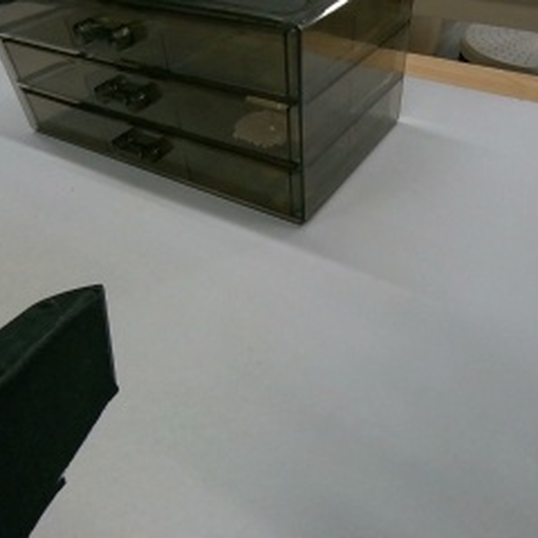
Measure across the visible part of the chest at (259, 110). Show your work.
True size ≈ 26.1 cm
Endpoints: (23, 110), (397, 110)
Apparent size = 397 - 23 = 374 px
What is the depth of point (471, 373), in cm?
19.7
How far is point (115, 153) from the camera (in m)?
0.319
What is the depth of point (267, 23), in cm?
20.2
